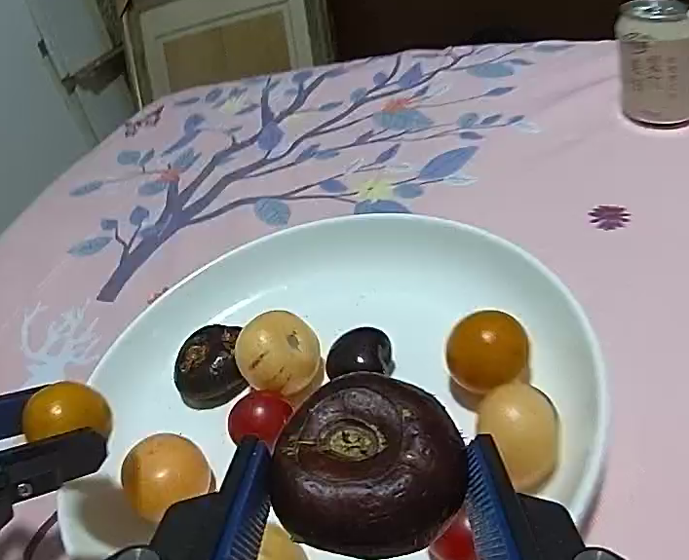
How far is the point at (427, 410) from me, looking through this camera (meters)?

0.12 m

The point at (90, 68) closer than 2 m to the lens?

yes

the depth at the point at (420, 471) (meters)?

0.11 m

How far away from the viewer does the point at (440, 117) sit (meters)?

0.50 m

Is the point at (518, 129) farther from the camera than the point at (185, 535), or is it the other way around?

the point at (518, 129)

